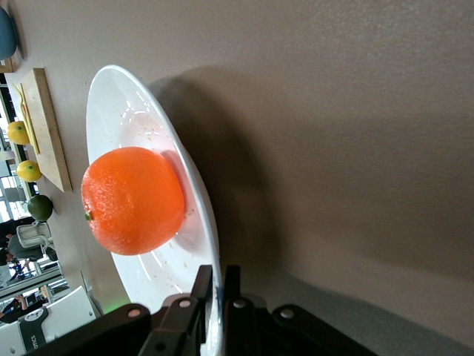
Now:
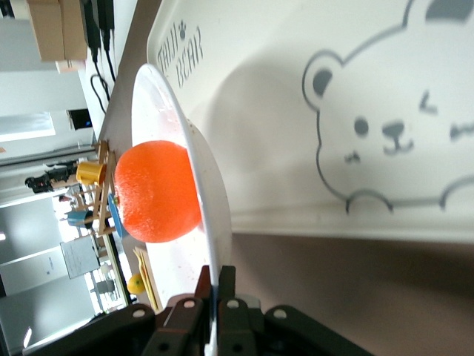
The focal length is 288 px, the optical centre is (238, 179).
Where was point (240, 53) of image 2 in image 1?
out of view
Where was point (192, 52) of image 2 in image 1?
out of view
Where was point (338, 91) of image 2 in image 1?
out of view
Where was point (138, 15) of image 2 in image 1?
out of view
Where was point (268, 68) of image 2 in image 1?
out of view
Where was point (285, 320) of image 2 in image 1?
on the gripper
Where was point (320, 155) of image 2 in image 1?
out of view
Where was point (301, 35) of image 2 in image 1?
out of view
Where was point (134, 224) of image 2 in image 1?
moved
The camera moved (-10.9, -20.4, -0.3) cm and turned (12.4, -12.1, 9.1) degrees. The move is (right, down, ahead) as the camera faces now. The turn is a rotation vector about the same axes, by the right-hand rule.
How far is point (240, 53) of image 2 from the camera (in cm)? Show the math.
In image 1: out of view, so can't triangulate
Depth by eye ≈ 24.0 cm
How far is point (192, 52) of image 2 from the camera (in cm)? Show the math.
In image 1: out of view, so can't triangulate
Depth by eye ≈ 30.9 cm
